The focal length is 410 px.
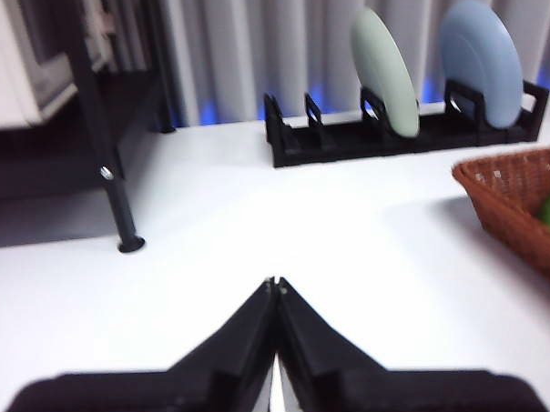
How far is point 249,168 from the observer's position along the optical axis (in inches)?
24.03

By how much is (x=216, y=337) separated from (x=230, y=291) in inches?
11.67

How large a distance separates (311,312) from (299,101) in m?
0.745

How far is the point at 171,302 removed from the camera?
0.373 metres

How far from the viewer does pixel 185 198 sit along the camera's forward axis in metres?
0.540

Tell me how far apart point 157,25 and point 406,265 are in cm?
57.1

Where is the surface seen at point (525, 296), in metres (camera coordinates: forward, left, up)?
(0.357, -0.216, -0.078)

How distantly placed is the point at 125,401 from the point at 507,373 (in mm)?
314

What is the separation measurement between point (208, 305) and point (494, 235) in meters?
0.298

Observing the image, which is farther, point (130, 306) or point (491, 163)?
point (491, 163)

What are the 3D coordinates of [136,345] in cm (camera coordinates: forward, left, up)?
(33.3, 11.1, -11.2)

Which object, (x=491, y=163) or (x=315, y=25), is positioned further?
(x=315, y=25)

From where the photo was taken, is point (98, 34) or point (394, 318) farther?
point (98, 34)

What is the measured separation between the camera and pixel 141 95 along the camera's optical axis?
1.922 ft

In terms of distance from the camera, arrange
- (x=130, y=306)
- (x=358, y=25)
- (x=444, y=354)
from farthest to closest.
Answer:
(x=358, y=25) → (x=130, y=306) → (x=444, y=354)

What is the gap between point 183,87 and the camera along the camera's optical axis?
2.488ft

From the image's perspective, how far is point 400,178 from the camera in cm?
55.5

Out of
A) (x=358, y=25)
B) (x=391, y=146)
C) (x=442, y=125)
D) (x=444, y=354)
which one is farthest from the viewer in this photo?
(x=442, y=125)

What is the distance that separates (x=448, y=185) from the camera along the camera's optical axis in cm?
53.3

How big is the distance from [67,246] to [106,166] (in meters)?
0.129

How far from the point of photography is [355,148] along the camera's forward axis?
609 millimetres

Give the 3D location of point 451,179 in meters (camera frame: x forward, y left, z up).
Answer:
(0.545, -0.231, 0.035)

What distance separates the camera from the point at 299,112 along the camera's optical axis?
822 mm
